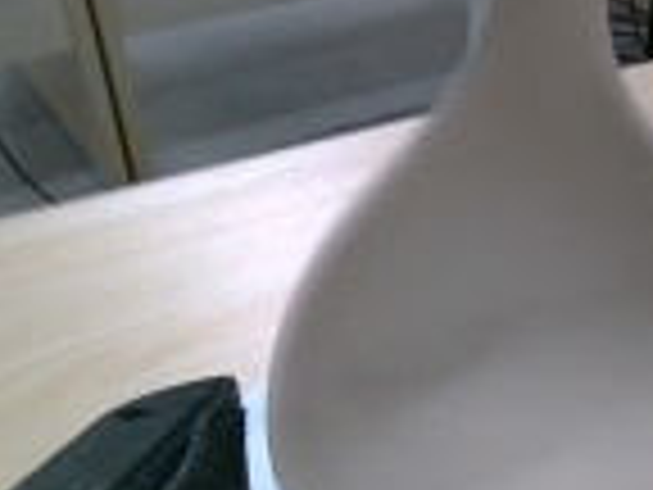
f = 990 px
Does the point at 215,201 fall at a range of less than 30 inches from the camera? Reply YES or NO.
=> YES
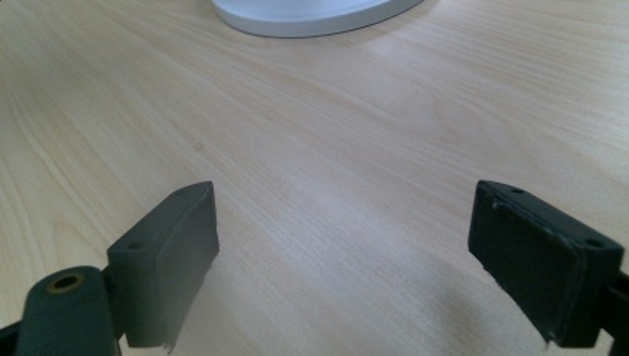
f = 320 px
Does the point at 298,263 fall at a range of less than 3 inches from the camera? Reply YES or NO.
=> NO
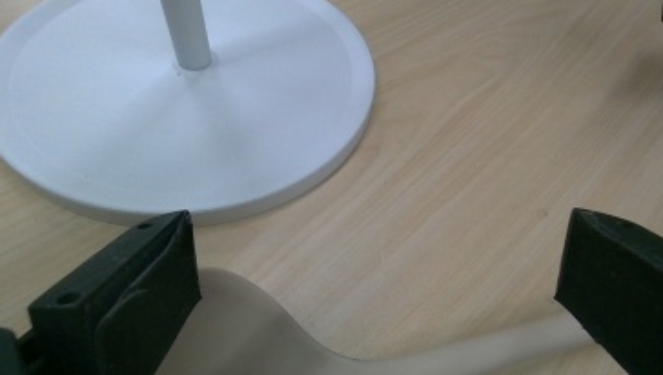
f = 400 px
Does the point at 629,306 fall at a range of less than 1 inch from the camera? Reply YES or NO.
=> NO
